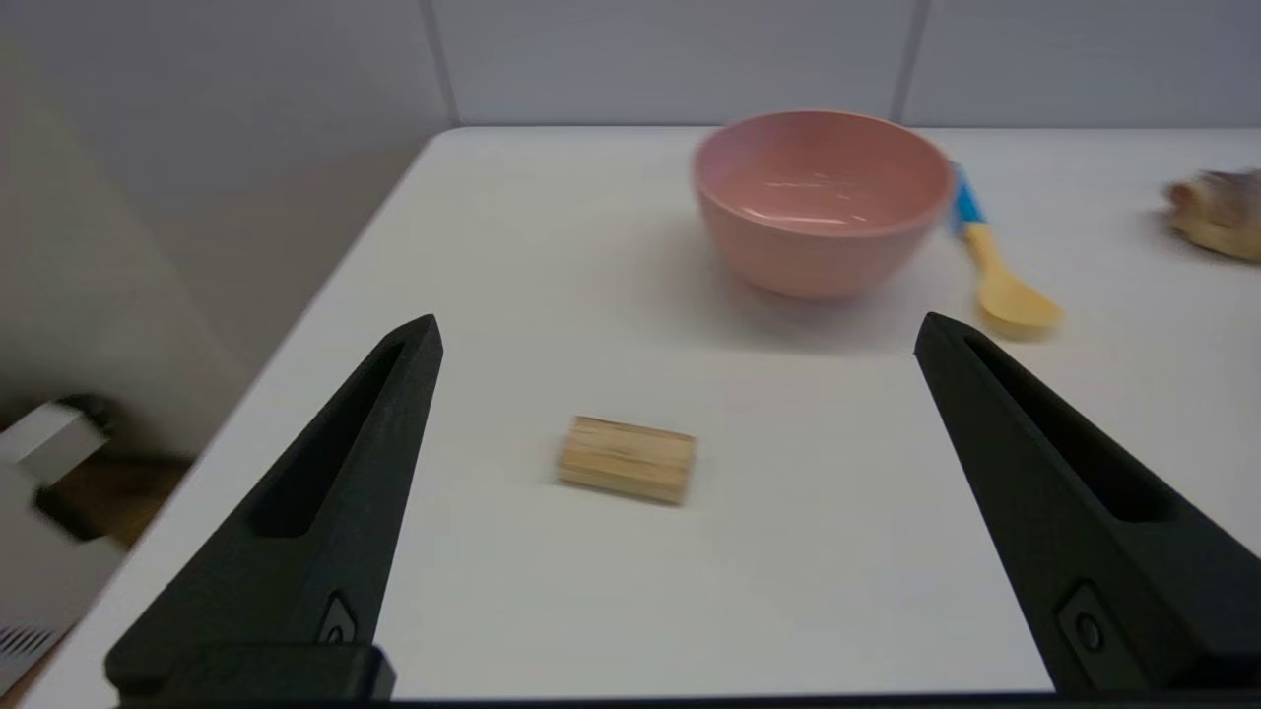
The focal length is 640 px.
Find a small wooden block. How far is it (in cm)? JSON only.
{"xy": [628, 459], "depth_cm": 29.6}
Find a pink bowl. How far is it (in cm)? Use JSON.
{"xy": [825, 185], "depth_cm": 43.2}
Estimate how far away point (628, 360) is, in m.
0.364
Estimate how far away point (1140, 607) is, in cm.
6.8
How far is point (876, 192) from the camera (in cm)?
41.2
